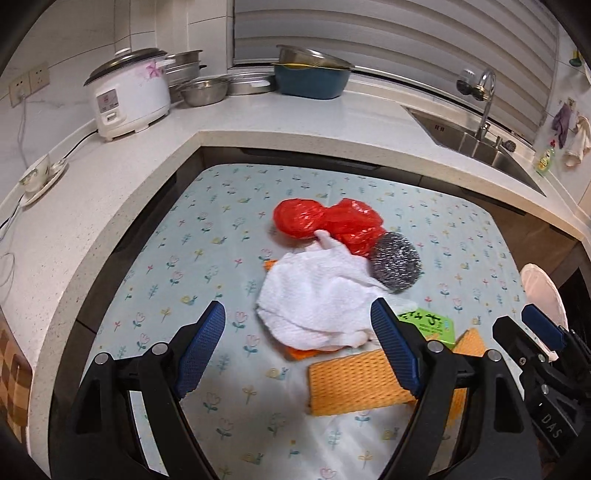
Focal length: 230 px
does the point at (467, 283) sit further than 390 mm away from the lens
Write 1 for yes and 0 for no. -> 0
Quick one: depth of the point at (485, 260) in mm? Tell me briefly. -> Approximately 298 mm.
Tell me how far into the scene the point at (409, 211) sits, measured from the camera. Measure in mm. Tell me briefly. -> Estimated at 372 mm.
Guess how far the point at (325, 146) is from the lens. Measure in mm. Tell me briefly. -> Roughly 415 mm.
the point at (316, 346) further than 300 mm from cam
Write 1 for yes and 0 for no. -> 0
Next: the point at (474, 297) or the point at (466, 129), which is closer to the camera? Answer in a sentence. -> Pretty sure it's the point at (474, 297).
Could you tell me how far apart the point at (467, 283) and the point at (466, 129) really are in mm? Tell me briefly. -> Looks like 872 mm.
